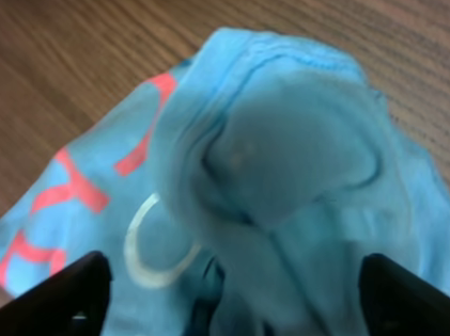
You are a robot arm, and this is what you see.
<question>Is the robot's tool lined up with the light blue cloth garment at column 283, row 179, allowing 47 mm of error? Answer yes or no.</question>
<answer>Yes.</answer>
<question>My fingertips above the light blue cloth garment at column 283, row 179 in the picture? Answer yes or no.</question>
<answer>No.</answer>
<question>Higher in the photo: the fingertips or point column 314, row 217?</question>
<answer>Point column 314, row 217 is higher in the photo.</answer>
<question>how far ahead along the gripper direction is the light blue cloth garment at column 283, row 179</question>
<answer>The light blue cloth garment at column 283, row 179: 2.3 cm.</answer>
